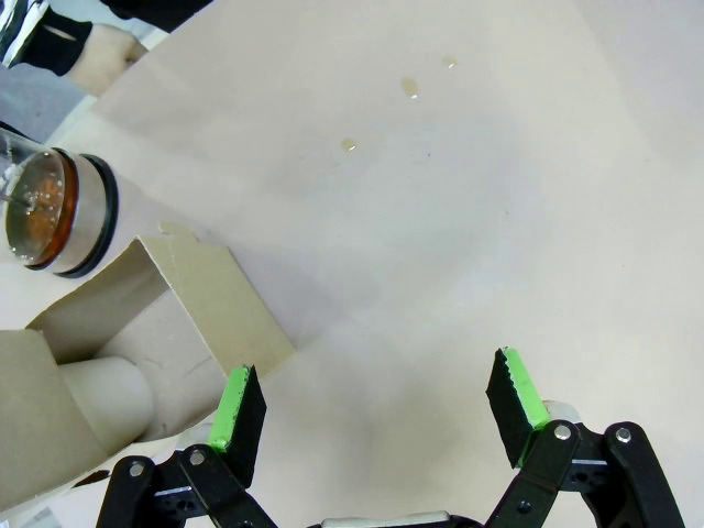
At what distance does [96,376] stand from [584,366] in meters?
0.306

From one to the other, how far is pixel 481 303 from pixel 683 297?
154mm

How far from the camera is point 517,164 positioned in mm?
229

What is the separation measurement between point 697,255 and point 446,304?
0.194 meters

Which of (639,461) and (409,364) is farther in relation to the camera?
(409,364)

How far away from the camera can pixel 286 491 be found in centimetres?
23.9

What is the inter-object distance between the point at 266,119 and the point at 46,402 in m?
0.219

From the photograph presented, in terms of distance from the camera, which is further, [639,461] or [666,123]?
[666,123]

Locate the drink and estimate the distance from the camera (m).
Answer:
(39, 210), 0.194 m

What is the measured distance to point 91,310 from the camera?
20.4cm

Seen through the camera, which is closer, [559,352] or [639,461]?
[639,461]

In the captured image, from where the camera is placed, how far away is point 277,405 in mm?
243

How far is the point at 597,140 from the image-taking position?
22.2 cm

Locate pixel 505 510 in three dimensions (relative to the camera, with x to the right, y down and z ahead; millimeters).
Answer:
(30, 47, 64)

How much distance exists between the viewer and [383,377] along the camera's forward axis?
9.23 inches

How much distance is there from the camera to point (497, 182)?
231mm

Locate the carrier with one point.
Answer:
(166, 319)

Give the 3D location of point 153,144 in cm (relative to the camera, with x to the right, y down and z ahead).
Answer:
(-15.0, -9.5, 26.7)

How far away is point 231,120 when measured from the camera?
10.15 inches
